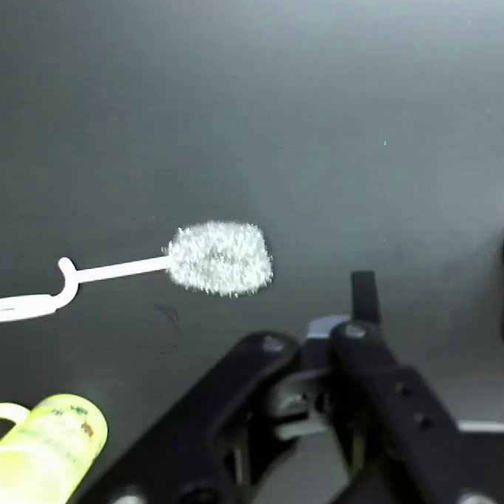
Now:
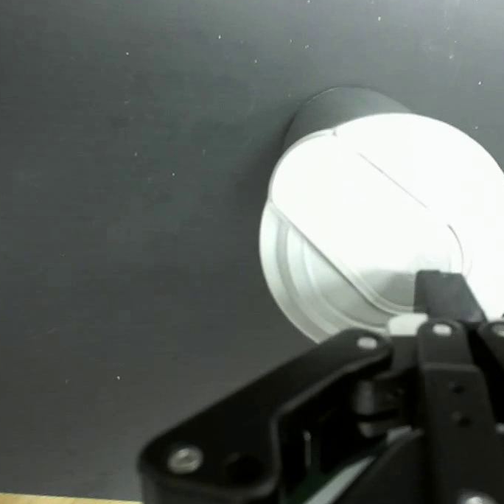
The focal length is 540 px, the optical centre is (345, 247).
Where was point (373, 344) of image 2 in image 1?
on the gripper
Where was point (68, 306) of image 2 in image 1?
hidden
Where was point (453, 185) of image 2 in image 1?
out of view
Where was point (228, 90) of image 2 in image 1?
[457, 237]
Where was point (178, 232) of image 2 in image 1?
[447, 343]
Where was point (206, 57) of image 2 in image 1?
[437, 222]
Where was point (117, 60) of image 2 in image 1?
[379, 245]
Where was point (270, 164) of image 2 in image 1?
[499, 275]
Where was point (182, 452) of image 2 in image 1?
on the gripper
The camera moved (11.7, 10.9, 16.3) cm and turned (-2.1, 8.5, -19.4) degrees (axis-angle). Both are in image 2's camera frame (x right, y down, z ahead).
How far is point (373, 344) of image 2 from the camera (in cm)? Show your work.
Match in image 1: it moves with the camera, so can't triangulate
Depth: about 11.9 cm
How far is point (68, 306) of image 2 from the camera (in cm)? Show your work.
Match in image 1: hidden, so can't triangulate
Depth: about 43.7 cm
